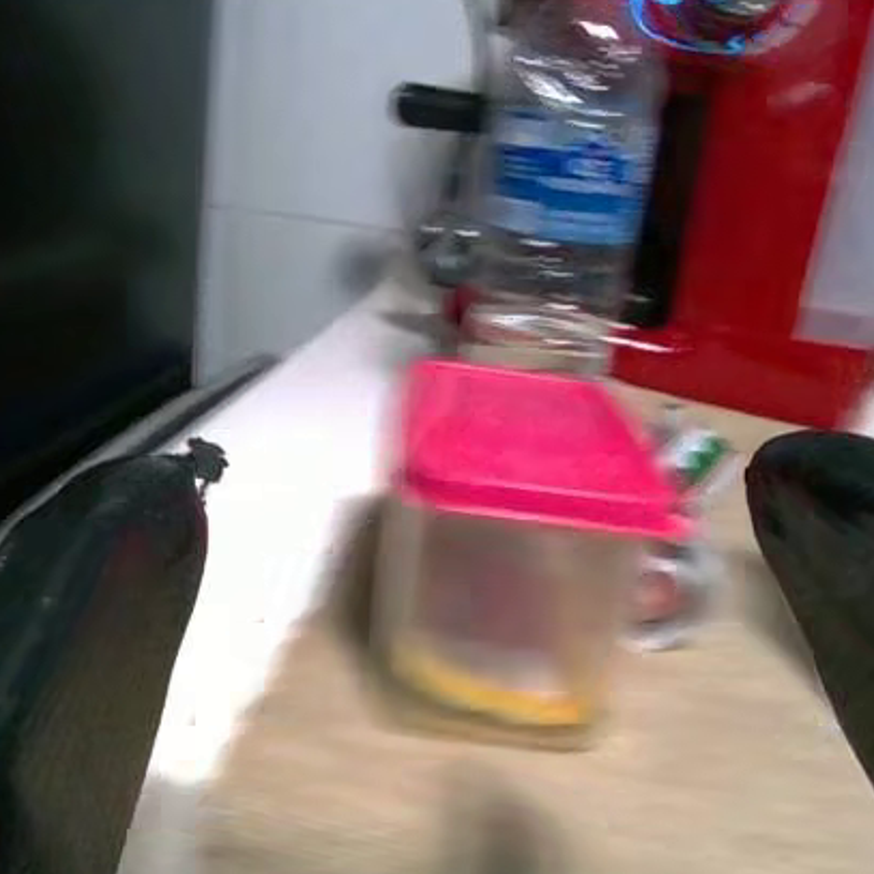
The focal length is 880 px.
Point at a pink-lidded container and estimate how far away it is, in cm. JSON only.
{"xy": [533, 490], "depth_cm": 18.3}
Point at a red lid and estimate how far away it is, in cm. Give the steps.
Pixel: (499, 441)
Edge pixels: (404, 429), (653, 462)
Size in pixels = sqrt((653 - 404)^2 + (462 - 429)^2) = 251 px
Real size: about 5.8 cm
Distance = focal length * real size / size in pixels = 880 * 5.8 / 251 = 20.3 cm
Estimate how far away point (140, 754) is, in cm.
8.0
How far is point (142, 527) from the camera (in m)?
0.080
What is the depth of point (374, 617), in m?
0.237
